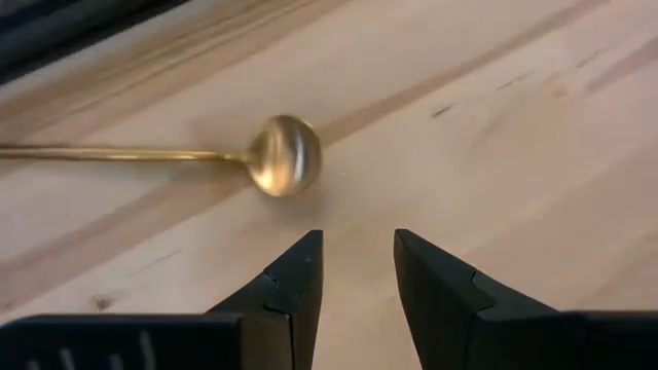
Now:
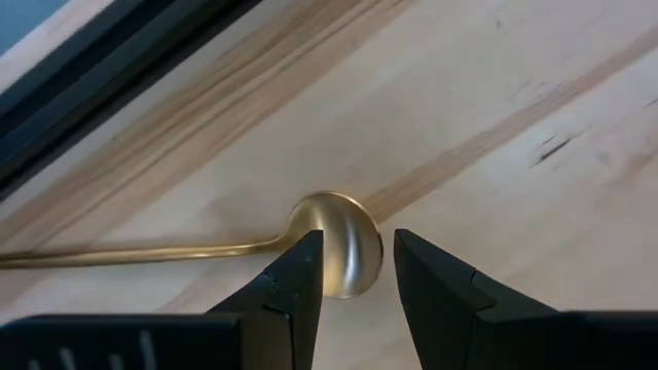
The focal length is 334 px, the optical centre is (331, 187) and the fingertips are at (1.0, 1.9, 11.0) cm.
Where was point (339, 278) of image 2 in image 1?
[288, 179]
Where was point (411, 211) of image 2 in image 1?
[349, 140]
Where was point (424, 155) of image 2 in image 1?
[359, 102]
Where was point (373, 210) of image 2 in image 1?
[321, 136]
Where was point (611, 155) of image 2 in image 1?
[477, 119]
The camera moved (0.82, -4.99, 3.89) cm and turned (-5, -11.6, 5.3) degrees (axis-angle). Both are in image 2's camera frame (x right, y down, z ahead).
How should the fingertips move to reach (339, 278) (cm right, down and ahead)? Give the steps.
Same point in image 1: (288, 179)
Lens distortion: small
Without the rotation = (288, 179) rotated by (5, 11.6, -5.3) degrees = (354, 151)
Disparity in y = 151 - 278 = -127 px
Pixels from centre = 151 - 187 = -36 px
Depth = (focal length × move down - pixels from centre × move ahead) / disparity = (334 × (-4.99) - (-36) × 3.89) / (-127) = (-1666.66 - (-140.04)) / (-127) = -1526.62 / (-127) = 12.0 cm
Right of the camera = (x - centre x) × depth / focal length = (339 - 331) × 12.0 / 334 = 0.3 cm
Down from the camera = (y - centre y) × depth / focal length = (278 - 187) × 12.0 / 334 = 3.3 cm
Offset = (right, down, depth) - fingertips = (0.3, 3.3, 12.0) - (1.0, 1.9, 11.0) = (-0.7, 1.4, 1.0) cm
Would the fingertips close on that exact spot? maybe
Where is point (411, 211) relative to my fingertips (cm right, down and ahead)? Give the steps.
Same point in image 1: (349, 140)
Lens distortion: small
Without the rotation = (349, 140) rotated by (5, 11.6, -5.3) degrees = (413, 103)
Disparity in y = 103 - 211 = -108 px
Pixels from centre = 103 - 187 = -84 px
Depth = (focal length × move down - pixels from centre × move ahead) / disparity = (334 × (-4.99) - (-84) × 3.89) / (-108) = (-1666.66 - (-326.76)) / (-108) = -1339.9 / (-108) = 12.4 cm
Right of the camera = (x - centre x) × depth / focal length = (411 - 331) × 12.4 / 334 = 3.0 cm
Down from the camera = (y - centre y) × depth / focal length = (211 - 187) × 12.4 / 334 = 0.9 cm
Offset = (right, down, depth) - fingertips = (3.0, 0.9, 12.4) - (1.0, 1.9, 11.0) = (2.0, -1.0, 1.4) cm
Would the fingertips close on that exact spot? no
